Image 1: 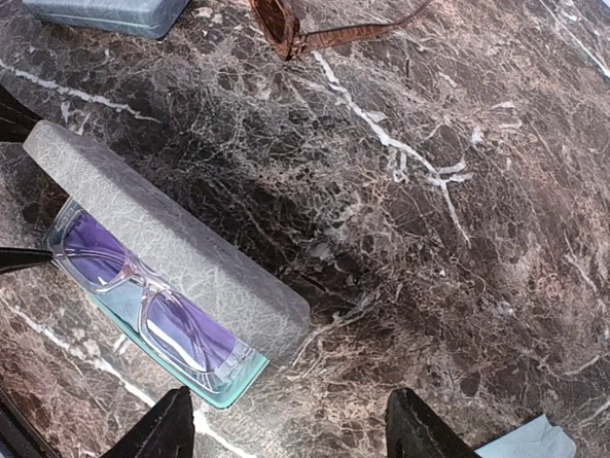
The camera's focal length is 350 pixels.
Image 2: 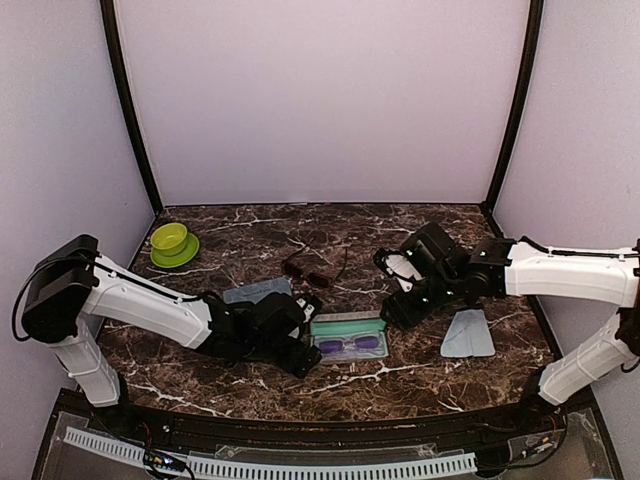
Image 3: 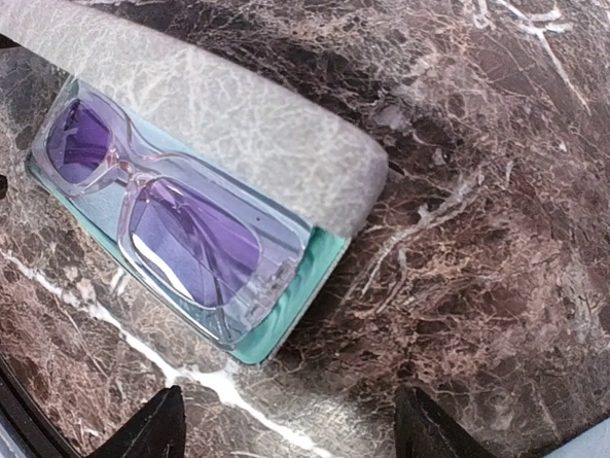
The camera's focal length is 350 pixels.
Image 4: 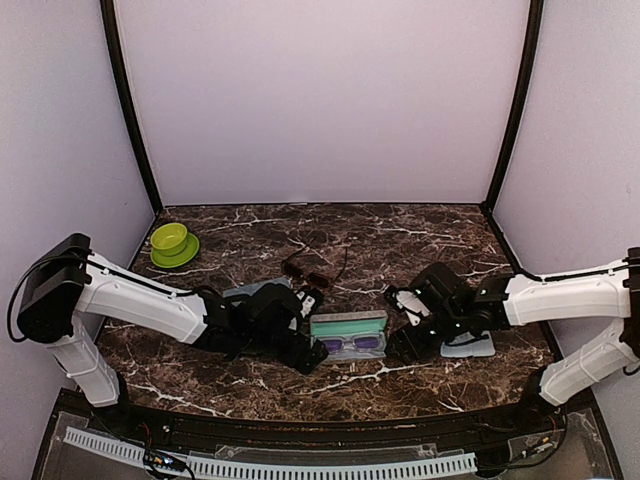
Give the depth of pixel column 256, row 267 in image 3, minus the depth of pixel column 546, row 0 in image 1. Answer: -5.6 inches
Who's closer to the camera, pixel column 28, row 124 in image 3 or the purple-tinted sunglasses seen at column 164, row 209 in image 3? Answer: the purple-tinted sunglasses seen at column 164, row 209 in image 3
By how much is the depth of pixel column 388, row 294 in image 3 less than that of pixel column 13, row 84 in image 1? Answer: 3.4 inches
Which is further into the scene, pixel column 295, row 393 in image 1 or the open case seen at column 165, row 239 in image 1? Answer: pixel column 295, row 393 in image 1
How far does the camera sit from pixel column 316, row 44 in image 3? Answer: 5.5 inches
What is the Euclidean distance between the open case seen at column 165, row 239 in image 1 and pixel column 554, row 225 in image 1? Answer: 10.1 inches
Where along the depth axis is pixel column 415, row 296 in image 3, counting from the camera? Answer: 5.1 inches
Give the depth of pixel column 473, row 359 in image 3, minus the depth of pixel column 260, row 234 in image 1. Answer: -3.3 inches
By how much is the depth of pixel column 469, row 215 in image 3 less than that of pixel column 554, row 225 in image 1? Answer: 3.6 inches
